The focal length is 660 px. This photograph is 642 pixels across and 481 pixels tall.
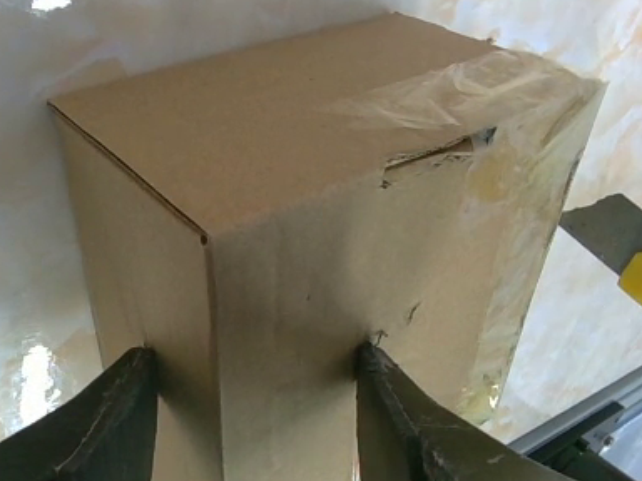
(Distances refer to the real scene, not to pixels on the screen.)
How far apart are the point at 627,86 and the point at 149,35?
0.792 ft

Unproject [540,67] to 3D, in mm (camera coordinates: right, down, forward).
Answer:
(48, -38, 152)

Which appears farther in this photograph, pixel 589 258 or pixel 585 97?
pixel 589 258

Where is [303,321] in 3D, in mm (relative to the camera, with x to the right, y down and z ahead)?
(-3, 15, 119)

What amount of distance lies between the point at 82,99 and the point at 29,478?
0.081 metres

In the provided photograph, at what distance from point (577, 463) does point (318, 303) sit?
498 millimetres

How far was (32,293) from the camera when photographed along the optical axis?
146 millimetres

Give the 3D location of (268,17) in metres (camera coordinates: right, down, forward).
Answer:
(-0.013, -0.052, 0.156)

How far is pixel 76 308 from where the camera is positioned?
0.513 ft

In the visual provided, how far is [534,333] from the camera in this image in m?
0.385

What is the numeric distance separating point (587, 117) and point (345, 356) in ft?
0.242

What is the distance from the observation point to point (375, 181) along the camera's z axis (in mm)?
113

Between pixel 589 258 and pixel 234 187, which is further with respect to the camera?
pixel 589 258

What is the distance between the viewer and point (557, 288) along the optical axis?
14.72 inches

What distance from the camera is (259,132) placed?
0.119 metres

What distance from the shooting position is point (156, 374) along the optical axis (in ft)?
0.428

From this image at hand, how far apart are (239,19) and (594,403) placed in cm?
52.6

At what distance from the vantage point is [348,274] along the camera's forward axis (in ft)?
0.398

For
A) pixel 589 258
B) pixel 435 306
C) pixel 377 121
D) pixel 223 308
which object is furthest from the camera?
pixel 589 258

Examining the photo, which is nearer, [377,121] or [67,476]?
[67,476]

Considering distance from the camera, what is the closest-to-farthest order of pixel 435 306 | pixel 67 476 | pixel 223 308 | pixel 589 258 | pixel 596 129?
pixel 67 476
pixel 223 308
pixel 435 306
pixel 596 129
pixel 589 258

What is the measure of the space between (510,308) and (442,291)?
3.6 cm

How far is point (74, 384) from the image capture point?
0.168 meters
